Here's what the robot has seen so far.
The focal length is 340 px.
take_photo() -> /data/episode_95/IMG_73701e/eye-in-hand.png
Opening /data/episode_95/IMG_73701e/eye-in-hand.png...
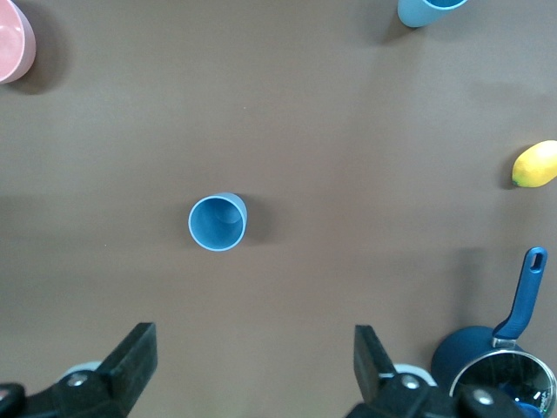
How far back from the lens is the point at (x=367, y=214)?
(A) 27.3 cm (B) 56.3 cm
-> B
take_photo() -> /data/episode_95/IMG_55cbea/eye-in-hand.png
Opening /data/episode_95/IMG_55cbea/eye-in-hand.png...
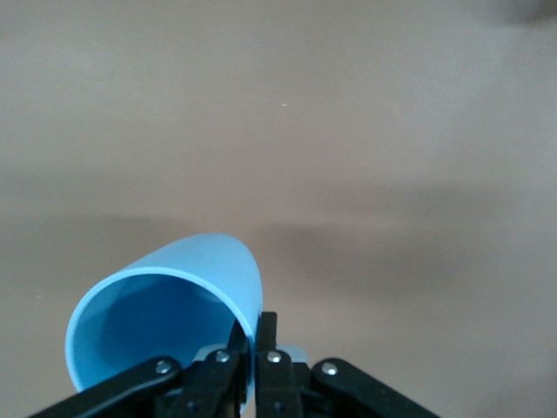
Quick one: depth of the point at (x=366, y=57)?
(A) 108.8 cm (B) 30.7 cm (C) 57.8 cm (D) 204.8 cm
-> B
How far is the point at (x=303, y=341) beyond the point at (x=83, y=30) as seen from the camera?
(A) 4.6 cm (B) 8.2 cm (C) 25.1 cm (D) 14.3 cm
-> B
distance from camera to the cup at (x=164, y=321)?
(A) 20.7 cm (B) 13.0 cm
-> A
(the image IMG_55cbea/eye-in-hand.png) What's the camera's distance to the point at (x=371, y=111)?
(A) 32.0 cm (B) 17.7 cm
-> A
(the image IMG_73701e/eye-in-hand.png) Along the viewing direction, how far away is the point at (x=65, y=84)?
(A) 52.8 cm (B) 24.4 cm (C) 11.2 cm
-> A
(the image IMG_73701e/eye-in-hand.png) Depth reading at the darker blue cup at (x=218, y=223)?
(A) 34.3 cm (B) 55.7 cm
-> B
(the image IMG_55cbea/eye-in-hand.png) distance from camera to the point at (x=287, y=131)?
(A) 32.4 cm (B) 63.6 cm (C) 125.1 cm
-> A
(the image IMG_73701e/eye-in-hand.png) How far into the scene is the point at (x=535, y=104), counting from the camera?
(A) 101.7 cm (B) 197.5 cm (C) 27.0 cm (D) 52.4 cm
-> D
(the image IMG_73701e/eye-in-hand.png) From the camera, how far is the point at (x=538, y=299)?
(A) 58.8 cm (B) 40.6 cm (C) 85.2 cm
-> A
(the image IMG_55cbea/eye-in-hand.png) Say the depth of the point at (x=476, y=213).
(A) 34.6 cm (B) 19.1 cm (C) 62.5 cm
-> A
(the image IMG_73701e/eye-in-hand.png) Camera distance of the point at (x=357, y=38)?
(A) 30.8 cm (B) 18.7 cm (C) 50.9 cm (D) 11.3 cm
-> C
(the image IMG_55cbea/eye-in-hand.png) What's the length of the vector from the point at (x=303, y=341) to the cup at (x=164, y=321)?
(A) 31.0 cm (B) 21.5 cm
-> B
